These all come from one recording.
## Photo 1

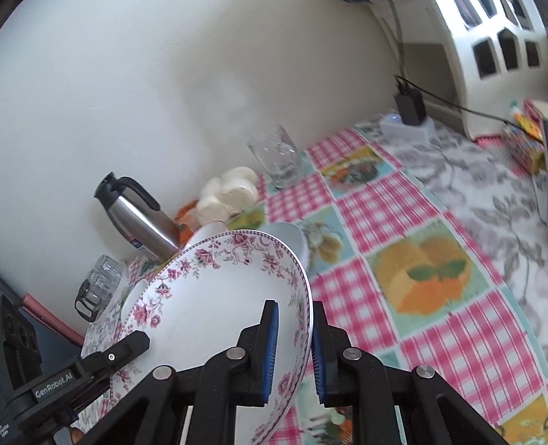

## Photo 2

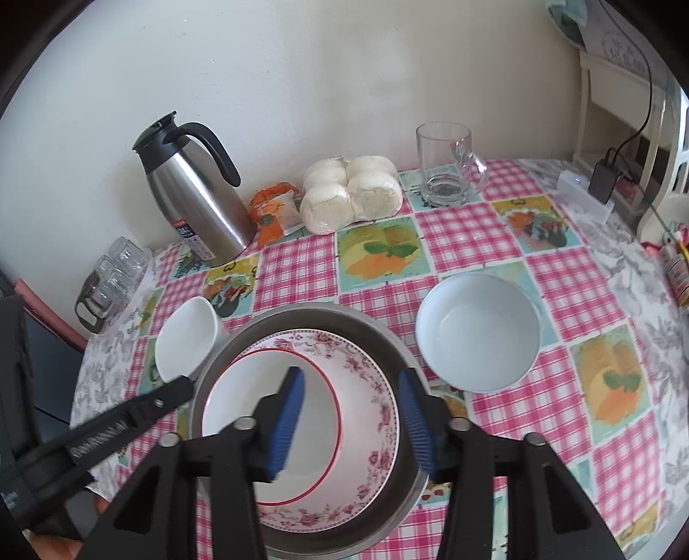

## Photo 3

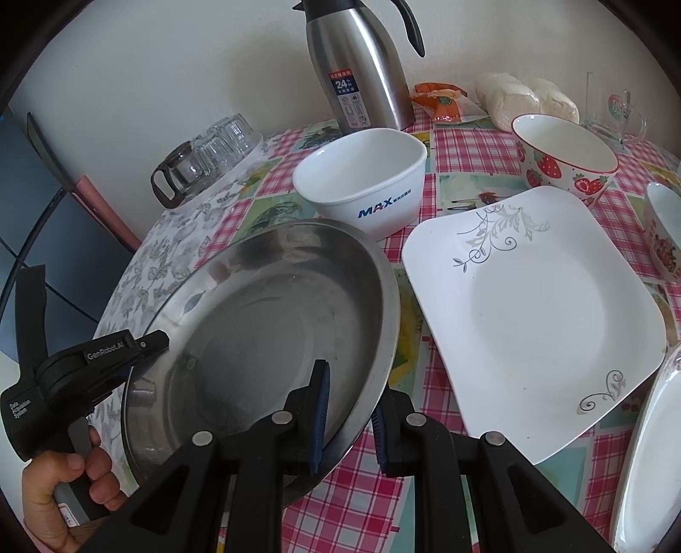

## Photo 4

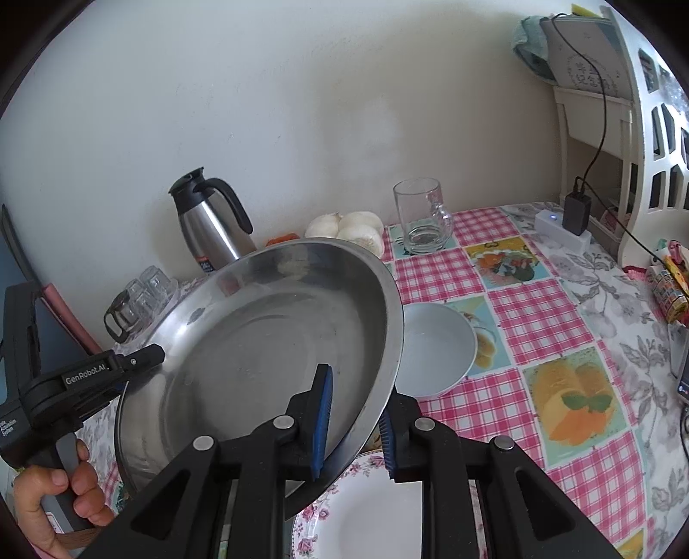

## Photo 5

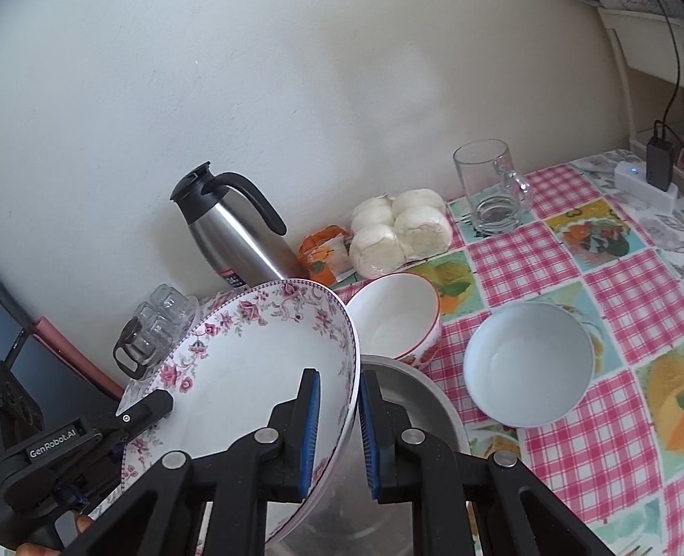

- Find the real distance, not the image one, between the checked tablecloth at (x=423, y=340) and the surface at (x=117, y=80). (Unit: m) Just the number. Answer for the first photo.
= 0.798
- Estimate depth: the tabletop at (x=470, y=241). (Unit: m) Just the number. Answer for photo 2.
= 0.312
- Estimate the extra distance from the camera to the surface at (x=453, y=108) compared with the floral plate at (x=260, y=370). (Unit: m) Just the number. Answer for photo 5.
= 0.258
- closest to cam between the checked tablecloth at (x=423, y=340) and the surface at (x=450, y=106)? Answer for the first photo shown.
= checked tablecloth at (x=423, y=340)
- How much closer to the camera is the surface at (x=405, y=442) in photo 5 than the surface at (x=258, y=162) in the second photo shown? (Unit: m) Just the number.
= 0.377
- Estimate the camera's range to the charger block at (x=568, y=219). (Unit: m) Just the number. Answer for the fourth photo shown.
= 0.314
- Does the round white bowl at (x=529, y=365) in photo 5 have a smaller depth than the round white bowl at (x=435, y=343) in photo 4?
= yep
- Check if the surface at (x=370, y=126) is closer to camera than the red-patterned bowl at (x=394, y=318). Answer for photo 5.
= nope
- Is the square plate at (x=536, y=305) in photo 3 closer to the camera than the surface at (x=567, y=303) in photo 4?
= yep
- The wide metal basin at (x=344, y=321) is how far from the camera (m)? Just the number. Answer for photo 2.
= 0.230
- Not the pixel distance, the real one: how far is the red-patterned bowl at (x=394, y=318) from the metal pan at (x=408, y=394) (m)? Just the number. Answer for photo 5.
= 0.134
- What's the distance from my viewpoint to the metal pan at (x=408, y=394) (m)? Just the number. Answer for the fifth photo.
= 0.241
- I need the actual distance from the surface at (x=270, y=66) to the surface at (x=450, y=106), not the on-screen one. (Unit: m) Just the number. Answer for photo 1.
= 0.434
